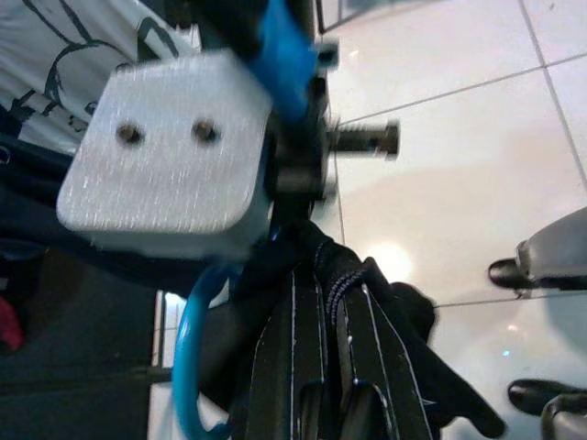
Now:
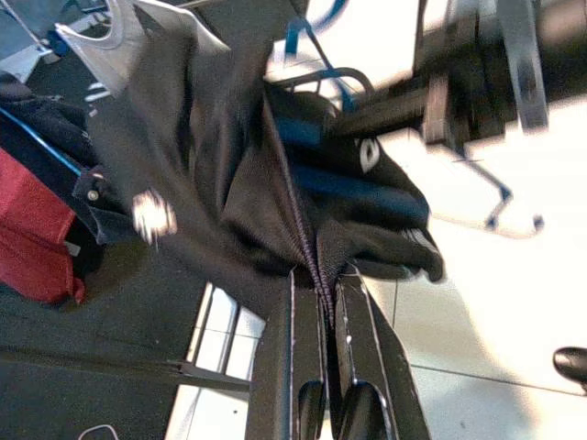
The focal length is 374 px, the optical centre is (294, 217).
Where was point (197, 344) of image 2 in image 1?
[160, 346]
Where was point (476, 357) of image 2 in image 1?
[426, 291]
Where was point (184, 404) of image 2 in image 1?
[161, 405]
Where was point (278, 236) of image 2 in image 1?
moved
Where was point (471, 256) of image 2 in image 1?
[405, 199]
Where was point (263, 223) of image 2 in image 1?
moved
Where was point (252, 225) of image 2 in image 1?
moved
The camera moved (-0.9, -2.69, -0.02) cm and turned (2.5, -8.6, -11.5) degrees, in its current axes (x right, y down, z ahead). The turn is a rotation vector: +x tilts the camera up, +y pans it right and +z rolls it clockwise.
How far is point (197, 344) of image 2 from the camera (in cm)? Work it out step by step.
Same point in image 1: (160, 346)
Lens distortion: small
Corrected for the turn = (160, 346) rotated by (-2.5, 8.6, 11.5) degrees = (195, 335)
Shift in y = 335 - 344 = -9 px, too small to triangulate
Depth ≈ 116.3 cm
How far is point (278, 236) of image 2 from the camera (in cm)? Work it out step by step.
Same point in image 1: it moved, so can't triangulate
Depth ≈ 11.4 cm
